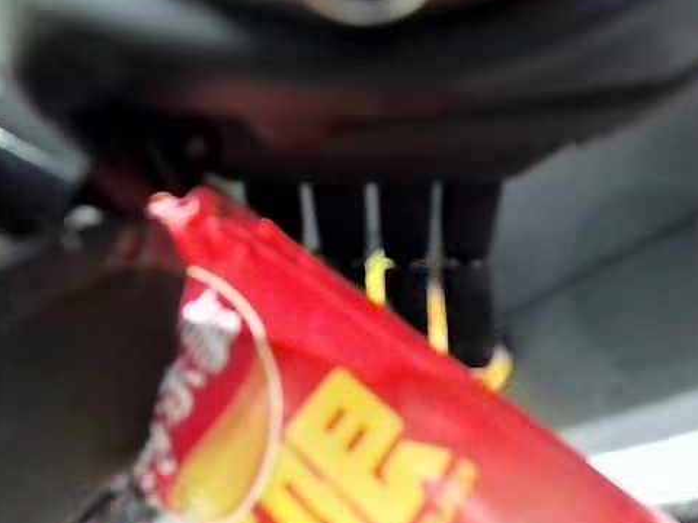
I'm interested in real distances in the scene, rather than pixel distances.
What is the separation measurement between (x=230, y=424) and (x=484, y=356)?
65 mm

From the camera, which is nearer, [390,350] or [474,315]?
[390,350]

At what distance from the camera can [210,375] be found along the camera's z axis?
3.23 inches

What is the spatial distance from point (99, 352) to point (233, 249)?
0.03 metres

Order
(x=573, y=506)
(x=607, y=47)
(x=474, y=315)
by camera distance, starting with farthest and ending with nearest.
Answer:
(x=474, y=315) > (x=573, y=506) > (x=607, y=47)

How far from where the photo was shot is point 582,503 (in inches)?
2.76

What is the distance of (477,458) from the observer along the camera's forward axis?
73 millimetres

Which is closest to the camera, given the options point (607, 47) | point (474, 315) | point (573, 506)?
point (607, 47)

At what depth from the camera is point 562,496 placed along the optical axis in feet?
0.23

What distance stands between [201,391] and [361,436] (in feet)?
0.10

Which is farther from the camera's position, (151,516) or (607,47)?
(151,516)

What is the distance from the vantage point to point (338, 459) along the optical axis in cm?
7.5

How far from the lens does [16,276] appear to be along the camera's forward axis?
0.174ft

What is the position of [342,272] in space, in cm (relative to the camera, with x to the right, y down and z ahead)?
(-0.2, 0.3, 12.0)

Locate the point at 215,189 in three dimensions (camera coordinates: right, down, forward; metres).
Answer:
(-0.027, -0.015, 0.093)

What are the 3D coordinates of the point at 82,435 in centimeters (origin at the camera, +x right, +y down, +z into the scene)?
(-3.8, 2.5, 6.6)

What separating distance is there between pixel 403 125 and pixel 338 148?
12 millimetres

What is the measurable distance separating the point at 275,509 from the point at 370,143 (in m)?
0.06

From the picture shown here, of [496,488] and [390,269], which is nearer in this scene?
[496,488]

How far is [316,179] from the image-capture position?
8.2 cm

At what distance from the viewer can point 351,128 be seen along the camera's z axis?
61mm

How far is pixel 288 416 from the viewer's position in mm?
78

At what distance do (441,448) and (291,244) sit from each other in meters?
0.05
